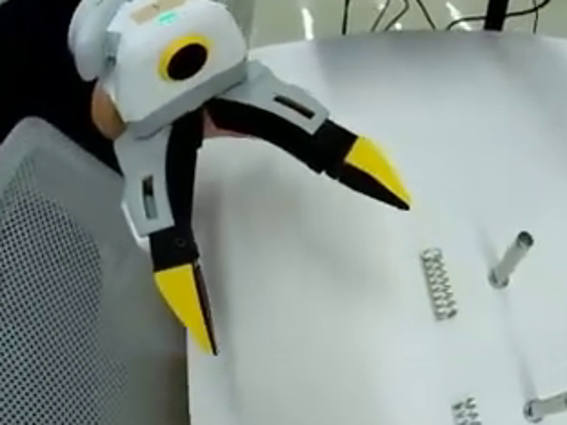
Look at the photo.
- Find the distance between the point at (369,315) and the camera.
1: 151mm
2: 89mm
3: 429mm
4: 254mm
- 4
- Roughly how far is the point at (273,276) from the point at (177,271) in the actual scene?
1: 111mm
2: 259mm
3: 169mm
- 1
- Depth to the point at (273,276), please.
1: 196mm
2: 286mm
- 2
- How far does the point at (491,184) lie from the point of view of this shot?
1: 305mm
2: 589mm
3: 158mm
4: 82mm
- 1
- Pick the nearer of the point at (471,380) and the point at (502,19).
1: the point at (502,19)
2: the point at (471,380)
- 2
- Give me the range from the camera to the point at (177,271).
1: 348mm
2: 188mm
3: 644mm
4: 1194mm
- 2
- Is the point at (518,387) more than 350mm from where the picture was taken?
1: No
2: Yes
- 1
